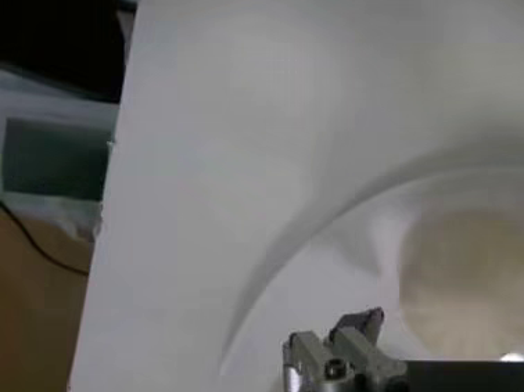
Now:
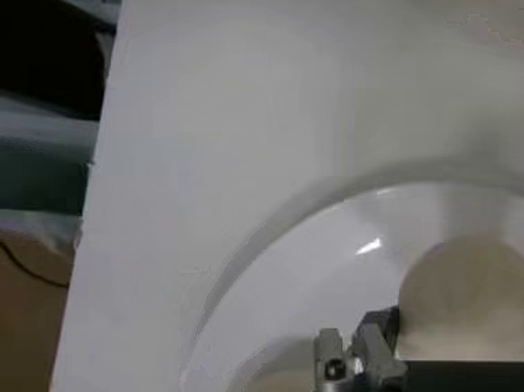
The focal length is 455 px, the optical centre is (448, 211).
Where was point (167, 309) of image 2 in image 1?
[193, 305]
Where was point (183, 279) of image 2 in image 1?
[211, 271]
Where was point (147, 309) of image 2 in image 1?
[171, 305]
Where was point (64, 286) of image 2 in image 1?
[84, 274]
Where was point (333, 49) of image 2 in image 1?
[380, 13]
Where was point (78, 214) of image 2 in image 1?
[97, 199]
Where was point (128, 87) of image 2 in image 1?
[151, 55]
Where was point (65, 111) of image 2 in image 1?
[85, 93]
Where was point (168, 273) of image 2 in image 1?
[194, 265]
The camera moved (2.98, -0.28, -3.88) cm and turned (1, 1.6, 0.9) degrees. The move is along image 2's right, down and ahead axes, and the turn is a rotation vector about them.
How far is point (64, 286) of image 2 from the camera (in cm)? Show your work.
Same point in image 1: (84, 274)
Lens distortion: small
Corrected for the turn = (84, 274) rotated by (-1, -1.6, -0.9) degrees = (63, 290)
Disparity in y = 290 - 286 = 4 px, too small to triangulate
Estimated depth ≈ 91.3 cm
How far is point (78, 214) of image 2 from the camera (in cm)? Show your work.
Same point in image 1: (97, 199)
Lens distortion: too large to triangulate
Estimated depth ≈ 78.5 cm
